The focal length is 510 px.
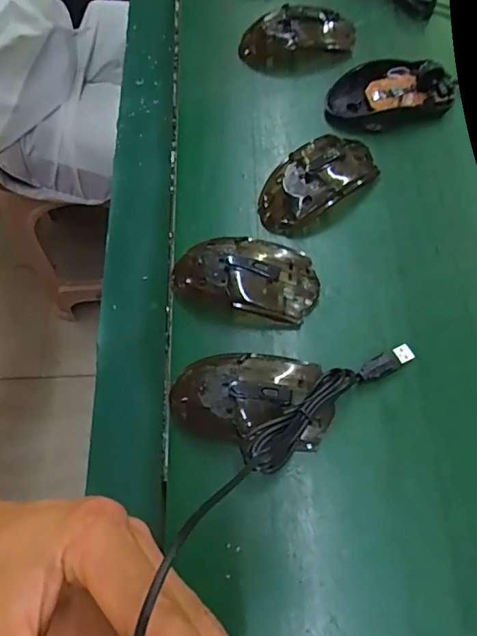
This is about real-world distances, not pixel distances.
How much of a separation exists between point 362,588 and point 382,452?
0.082 m

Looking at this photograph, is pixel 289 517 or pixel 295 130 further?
pixel 295 130

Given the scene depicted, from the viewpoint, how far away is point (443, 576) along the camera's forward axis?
12.20 inches

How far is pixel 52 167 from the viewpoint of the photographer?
0.797m

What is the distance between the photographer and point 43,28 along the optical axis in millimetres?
708

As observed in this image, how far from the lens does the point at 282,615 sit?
30.4cm

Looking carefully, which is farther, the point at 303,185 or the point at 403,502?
the point at 303,185

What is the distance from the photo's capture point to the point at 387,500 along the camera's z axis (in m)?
0.327

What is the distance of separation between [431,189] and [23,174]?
0.629 metres

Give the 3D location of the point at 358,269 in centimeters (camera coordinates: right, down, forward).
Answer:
(9.5, -3.9, 40.4)

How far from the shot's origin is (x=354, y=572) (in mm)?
309

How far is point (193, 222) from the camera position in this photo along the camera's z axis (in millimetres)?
427

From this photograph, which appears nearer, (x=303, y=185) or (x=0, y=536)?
(x=0, y=536)

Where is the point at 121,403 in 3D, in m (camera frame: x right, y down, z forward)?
(-0.080, 0.059, 0.351)

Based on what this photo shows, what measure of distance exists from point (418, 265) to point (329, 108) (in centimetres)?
17.0

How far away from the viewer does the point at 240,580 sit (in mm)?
312

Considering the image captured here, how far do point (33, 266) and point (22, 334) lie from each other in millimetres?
177

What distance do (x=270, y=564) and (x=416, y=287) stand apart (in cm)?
22.7

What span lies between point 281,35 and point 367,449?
38.2 cm

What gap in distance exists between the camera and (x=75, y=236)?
1.473 metres

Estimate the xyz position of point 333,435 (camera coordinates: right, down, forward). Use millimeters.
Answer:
(63, 78, 340)

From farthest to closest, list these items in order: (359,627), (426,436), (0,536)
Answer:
(426,436) → (359,627) → (0,536)

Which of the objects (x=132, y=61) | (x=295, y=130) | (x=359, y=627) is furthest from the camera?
(x=132, y=61)
